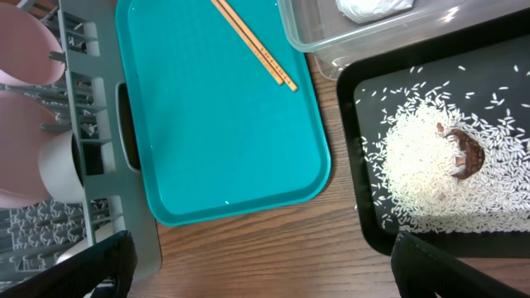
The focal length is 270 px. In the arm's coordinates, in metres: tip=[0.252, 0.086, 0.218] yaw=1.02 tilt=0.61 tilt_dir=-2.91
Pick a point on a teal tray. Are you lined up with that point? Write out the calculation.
Teal tray: at (234, 152)
Where the gripper would land if it went straight down: (352, 180)
Error right in the image: about -0.158 m
Error up in the image: about 0.026 m
Image right, in the arm's axes = (cos(yaw), sin(yaw)) = (cos(1.02), sin(1.02)) = (0.523, 0.852)
Image up, in the arm's axes = (-sin(yaw), cos(yaw)) = (-0.852, 0.523)
Move = error right * image right + error up * image up = -0.158 * (0.523, 0.852) + 0.026 * (-0.852, 0.523) = (-0.105, -0.121) m
Goal = tip + move = (0.252, 0.086) + (-0.105, -0.121) = (0.147, -0.035) m
Distance to move = sqrt((-0.105)^2 + (-0.121)^2) = 0.160 m
Lined up (within 0.02 m)? 0.160 >= 0.02, so no
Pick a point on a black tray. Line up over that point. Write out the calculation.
Black tray: at (486, 244)
Where the gripper would land if it went straight down: (352, 180)
Error right in the image: about 0.115 m
Error up in the image: about -0.051 m
Image right, in the arm's axes = (cos(yaw), sin(yaw)) = (cos(1.02), sin(1.02)) = (0.523, 0.852)
Image up, in the arm's axes = (-sin(yaw), cos(yaw)) = (-0.852, 0.523)
Move = error right * image right + error up * image up = 0.115 * (0.523, 0.852) + (-0.051) * (-0.852, 0.523) = (0.104, 0.071) m
Goal = tip + move = (0.252, 0.086) + (0.104, 0.071) = (0.356, 0.157) m
Distance to move = sqrt(0.104^2 + 0.071^2) = 0.126 m
Already lined up (within 0.02 m)? 0.126 >= 0.02, so no
